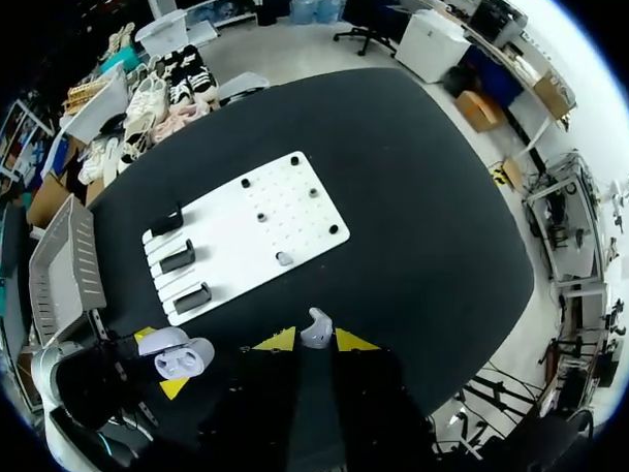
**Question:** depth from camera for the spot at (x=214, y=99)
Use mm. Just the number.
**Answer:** 653

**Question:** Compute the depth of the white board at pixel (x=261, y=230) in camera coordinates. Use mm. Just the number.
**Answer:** 294

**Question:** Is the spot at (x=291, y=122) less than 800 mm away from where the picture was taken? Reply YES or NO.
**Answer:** YES.

